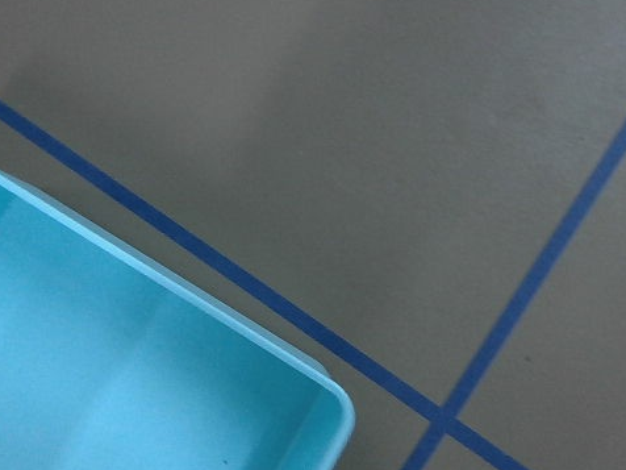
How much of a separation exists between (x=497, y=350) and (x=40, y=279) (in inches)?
10.74

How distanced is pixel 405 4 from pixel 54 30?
0.221 metres

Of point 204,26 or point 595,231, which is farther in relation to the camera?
point 204,26

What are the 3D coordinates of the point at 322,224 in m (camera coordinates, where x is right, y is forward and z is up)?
(0.006, 0.359, 0.006)

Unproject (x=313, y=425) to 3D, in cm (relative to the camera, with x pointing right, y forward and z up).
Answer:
(0.0, 34.4, -10.7)

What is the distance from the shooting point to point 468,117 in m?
0.359

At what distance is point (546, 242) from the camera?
0.351 meters

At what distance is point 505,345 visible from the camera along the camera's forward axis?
0.348m

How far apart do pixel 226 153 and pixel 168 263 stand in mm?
75

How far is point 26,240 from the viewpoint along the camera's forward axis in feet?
1.205

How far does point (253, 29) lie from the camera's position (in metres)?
0.371

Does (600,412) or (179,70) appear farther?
(179,70)

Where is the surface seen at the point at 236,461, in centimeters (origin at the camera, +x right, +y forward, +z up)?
(-4.4, 35.0, -12.9)

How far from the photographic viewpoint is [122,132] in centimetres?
37.1

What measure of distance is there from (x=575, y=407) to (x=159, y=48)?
1.063ft

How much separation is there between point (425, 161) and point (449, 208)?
0.102 ft

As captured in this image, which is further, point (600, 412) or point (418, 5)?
point (418, 5)

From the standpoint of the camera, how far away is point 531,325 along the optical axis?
34.8cm

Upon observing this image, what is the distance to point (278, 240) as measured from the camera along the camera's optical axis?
35.9 centimetres

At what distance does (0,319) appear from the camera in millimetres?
365

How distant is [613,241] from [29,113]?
1.178 feet
